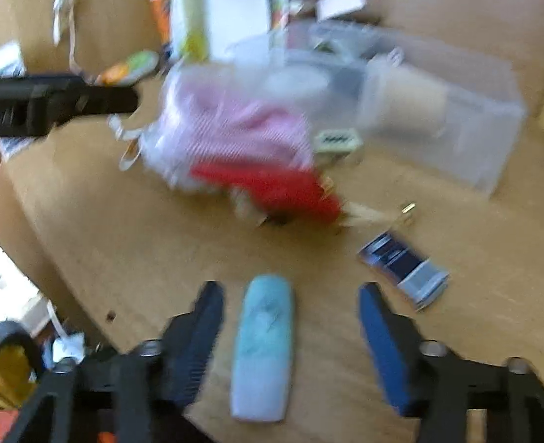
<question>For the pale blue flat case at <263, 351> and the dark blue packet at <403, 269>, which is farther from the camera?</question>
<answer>The dark blue packet.</answer>
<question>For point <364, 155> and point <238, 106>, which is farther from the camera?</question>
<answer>Point <364, 155>.</answer>
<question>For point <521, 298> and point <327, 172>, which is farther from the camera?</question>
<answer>Point <327, 172>.</answer>
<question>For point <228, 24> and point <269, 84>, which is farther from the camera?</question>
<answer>Point <228, 24>.</answer>
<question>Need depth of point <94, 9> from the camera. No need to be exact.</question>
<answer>34 centimeters.</answer>
